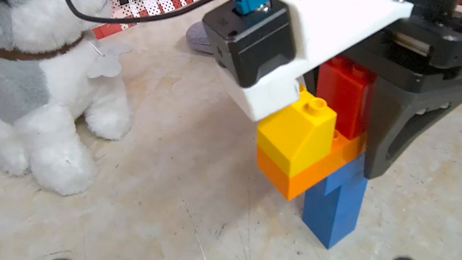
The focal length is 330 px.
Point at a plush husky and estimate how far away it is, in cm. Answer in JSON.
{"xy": [47, 78], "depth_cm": 29.6}
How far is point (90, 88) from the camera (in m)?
0.33
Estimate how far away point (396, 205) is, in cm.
29.3
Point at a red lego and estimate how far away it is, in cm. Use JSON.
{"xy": [344, 82], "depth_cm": 19.1}
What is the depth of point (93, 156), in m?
0.36
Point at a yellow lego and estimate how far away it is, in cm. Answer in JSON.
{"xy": [296, 133], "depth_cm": 17.7}
